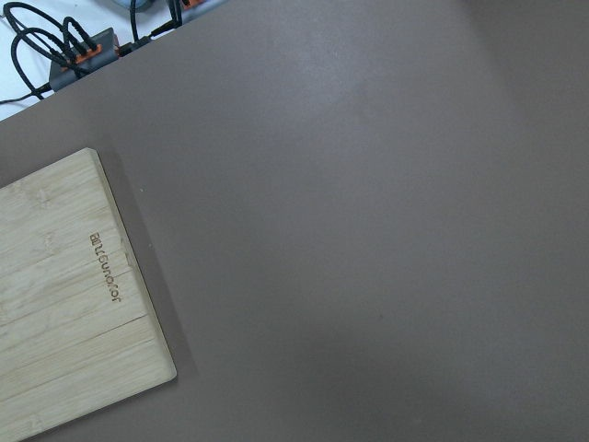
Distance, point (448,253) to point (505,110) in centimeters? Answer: Approx. 13.9 centimeters
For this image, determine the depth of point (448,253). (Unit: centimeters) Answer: Approx. 38.1 centimeters
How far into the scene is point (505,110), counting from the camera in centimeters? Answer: Approx. 38.3 centimeters
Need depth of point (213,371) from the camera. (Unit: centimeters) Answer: Approx. 40.2 centimeters
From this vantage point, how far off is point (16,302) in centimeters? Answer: Approx. 41.7 centimeters
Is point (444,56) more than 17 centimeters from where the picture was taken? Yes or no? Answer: Yes
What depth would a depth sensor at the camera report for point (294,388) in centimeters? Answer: Approx. 39.1 centimeters
